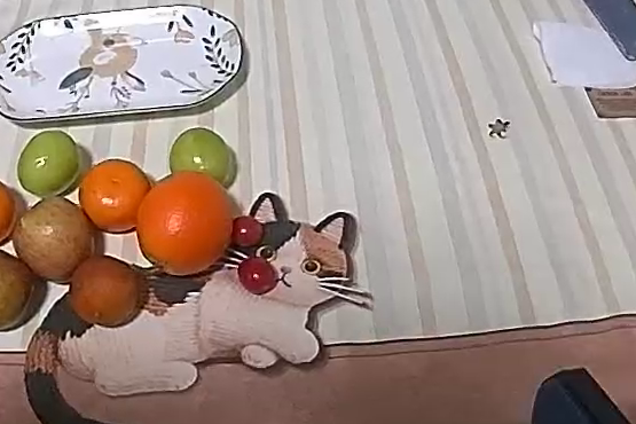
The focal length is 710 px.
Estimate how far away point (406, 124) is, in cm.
68.1
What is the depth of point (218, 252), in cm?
55.6
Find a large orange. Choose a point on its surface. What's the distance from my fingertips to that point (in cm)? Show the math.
Where the fingertips would meet: pixel (243, 367), depth ≈ 12.9 cm
Large orange: pixel (182, 227), depth ≈ 54.5 cm
Forward = object depth − fingertip depth = 54.5 − 12.9 = 41.6 cm
Right of the fingertips ≈ -4.3 cm
Down from the fingertips ≈ 0.6 cm
Straight-line distance = √(forward² + right² + down²) = √(41.6² + (-4.3)² + 0.6²) = 41.8 cm
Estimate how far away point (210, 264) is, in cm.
56.1
